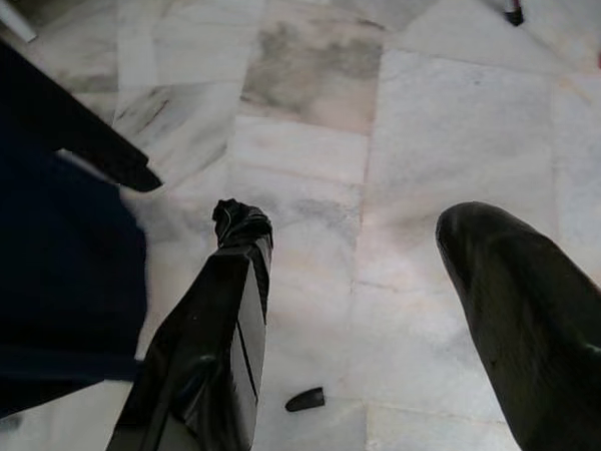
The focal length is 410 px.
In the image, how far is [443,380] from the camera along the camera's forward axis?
2.020 ft

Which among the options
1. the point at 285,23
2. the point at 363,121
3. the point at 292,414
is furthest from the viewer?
the point at 285,23

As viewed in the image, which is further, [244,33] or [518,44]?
[244,33]

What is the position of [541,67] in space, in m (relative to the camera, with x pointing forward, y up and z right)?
(0.800, 0.309, 0.472)

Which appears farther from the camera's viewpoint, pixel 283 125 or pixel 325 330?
pixel 283 125

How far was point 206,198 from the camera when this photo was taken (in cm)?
83.0

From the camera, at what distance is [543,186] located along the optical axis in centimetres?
70.3

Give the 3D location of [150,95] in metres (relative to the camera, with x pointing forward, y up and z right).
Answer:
(0.978, 0.313, -0.362)

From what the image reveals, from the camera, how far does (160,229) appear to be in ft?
2.71

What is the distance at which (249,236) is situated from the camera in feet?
0.30

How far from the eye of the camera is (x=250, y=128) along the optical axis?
0.87m

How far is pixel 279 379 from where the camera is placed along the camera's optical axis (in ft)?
2.18

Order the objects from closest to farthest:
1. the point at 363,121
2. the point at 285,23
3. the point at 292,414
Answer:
the point at 292,414 → the point at 363,121 → the point at 285,23

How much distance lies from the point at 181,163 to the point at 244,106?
187mm

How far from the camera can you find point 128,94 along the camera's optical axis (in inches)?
39.31

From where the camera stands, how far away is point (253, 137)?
0.86 m

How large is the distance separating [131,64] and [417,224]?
2.713 ft

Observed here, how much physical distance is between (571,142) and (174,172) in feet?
2.52

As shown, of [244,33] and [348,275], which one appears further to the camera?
[244,33]

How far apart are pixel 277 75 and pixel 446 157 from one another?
41.2 cm

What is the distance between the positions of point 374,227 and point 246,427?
0.68 metres

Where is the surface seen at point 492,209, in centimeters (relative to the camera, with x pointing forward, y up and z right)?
(8.8, 0.3, 4.1)

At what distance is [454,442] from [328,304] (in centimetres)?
27.3
